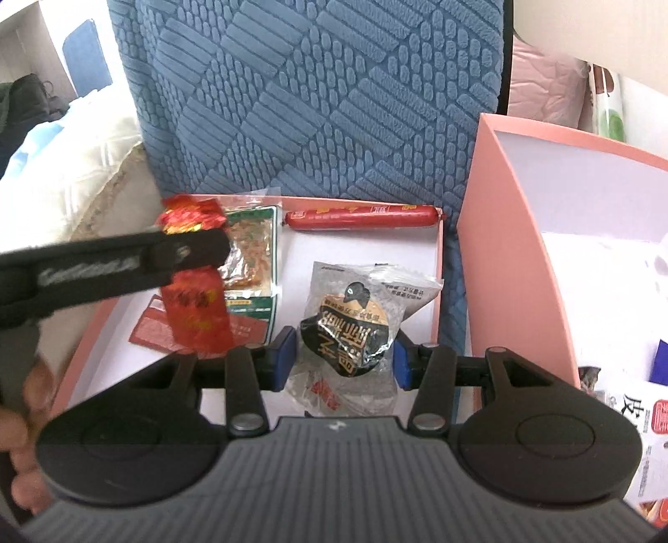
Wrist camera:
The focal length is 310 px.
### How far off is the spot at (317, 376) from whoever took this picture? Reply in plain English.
The distance between the lens and the spot at (317, 376) is 0.13 meters.

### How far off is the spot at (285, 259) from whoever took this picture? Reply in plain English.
The distance between the lens and the spot at (285, 259) is 0.29 meters.

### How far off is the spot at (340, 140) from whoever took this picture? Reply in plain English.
The distance between the lens and the spot at (340, 140) is 0.25 meters.

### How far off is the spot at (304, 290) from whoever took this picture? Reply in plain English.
The distance between the lens and the spot at (304, 290) is 0.26 meters.

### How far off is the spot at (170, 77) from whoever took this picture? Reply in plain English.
The distance between the lens and the spot at (170, 77) is 0.22 meters.

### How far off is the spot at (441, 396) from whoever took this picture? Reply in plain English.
The distance between the lens and the spot at (441, 396) is 0.07 meters.

